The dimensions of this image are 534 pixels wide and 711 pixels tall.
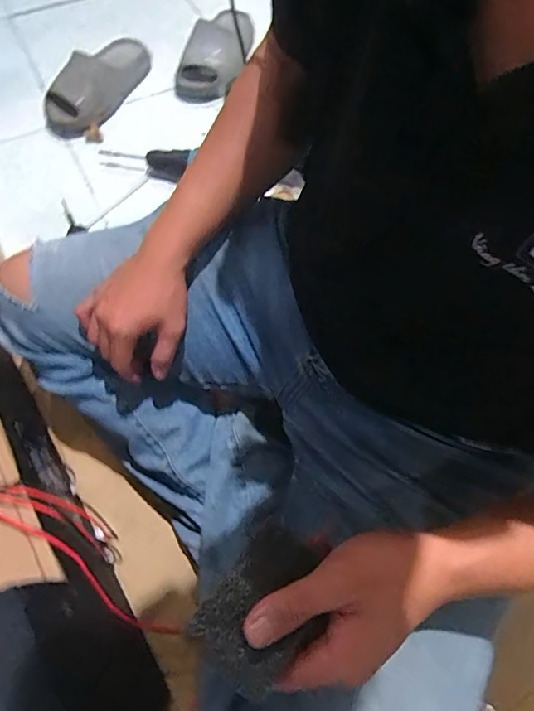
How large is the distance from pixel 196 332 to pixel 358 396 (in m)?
0.20

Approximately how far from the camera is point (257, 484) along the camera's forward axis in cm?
52.2

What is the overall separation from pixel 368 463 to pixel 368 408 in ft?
0.17

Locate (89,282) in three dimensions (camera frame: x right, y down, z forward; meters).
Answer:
(-0.196, -0.080, 0.518)

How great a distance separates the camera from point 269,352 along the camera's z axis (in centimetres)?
48.4

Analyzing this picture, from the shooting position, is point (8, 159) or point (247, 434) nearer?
point (247, 434)

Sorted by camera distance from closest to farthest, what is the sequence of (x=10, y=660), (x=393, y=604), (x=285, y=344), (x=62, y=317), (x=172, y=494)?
1. (x=393, y=604)
2. (x=10, y=660)
3. (x=285, y=344)
4. (x=62, y=317)
5. (x=172, y=494)

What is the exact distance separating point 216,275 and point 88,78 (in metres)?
0.72

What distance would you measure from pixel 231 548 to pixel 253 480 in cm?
7.6

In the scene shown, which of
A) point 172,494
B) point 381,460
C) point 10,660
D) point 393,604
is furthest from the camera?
point 172,494

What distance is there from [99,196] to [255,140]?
52.3 centimetres

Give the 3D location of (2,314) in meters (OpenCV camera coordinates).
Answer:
(-0.312, -0.048, 0.554)

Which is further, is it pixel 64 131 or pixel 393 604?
pixel 64 131

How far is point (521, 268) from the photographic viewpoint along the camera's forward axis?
0.23 meters

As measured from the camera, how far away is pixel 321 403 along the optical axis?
0.45 metres

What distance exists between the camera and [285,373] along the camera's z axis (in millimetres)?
475

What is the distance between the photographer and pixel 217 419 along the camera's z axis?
0.58m

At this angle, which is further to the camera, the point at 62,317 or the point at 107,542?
the point at 107,542

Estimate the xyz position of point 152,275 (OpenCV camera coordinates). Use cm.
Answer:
(-11.3, -7.9, 46.5)

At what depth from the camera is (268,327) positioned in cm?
47.8

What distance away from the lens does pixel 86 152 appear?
0.92 metres

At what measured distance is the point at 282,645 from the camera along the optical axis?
274 millimetres

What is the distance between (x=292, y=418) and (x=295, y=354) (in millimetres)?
75
